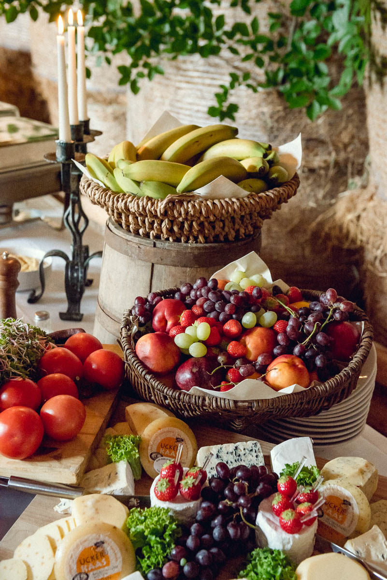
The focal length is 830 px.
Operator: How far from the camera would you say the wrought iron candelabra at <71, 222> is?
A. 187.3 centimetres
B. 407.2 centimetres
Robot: A
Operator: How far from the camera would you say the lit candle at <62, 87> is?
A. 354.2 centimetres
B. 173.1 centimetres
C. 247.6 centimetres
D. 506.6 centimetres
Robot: B
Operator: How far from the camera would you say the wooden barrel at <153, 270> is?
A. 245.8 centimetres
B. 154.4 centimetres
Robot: B
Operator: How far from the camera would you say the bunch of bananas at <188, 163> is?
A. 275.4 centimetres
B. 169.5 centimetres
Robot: B
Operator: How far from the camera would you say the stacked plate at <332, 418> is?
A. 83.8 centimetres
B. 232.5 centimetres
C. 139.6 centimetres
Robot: C
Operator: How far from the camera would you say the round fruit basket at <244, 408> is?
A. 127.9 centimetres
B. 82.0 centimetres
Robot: A
